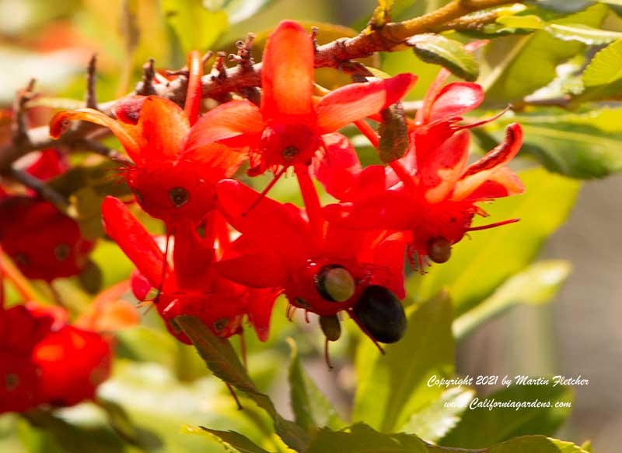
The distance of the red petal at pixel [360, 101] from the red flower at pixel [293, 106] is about 1 centimeter.
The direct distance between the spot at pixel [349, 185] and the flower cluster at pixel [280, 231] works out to 1 centimeter.
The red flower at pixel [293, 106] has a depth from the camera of 17 centimeters.
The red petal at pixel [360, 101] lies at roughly 17 centimeters from the camera.
